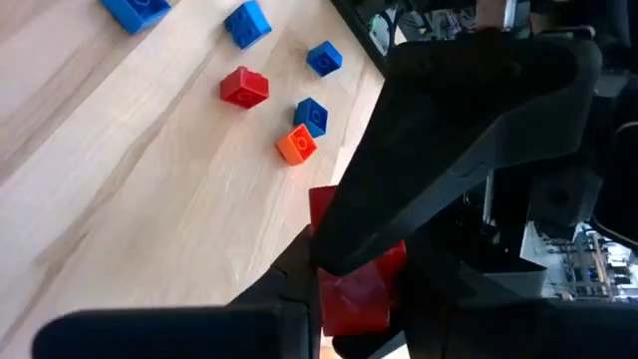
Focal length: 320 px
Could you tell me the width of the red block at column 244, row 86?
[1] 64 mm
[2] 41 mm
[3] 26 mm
[2] 41 mm
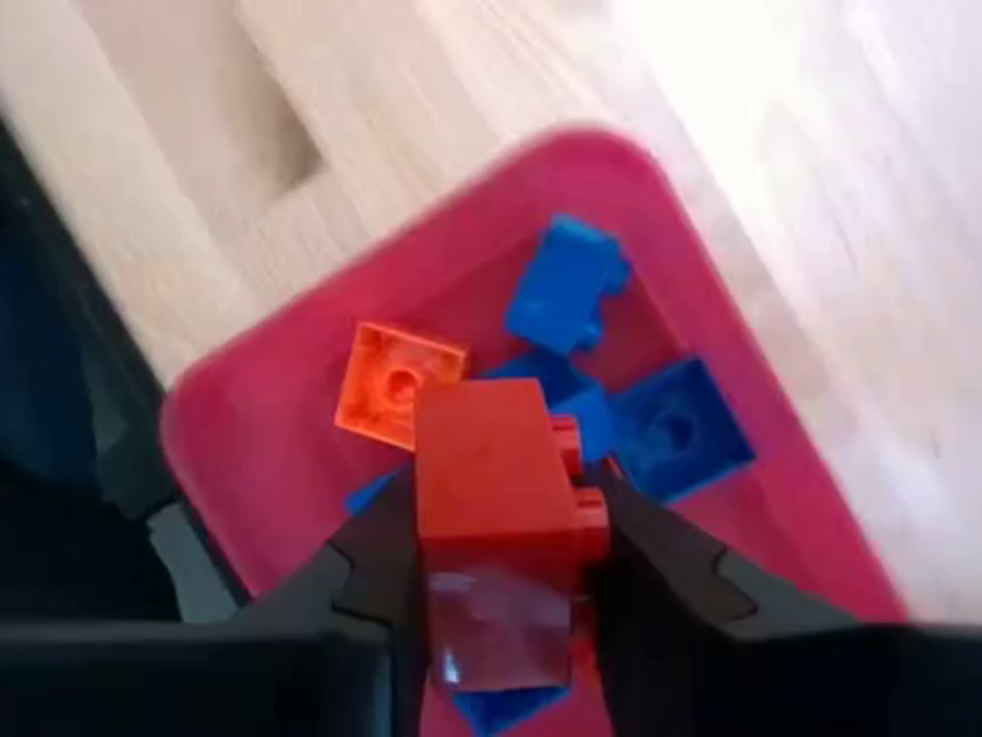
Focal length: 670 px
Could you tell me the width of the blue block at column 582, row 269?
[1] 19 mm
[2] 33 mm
[1] 19 mm
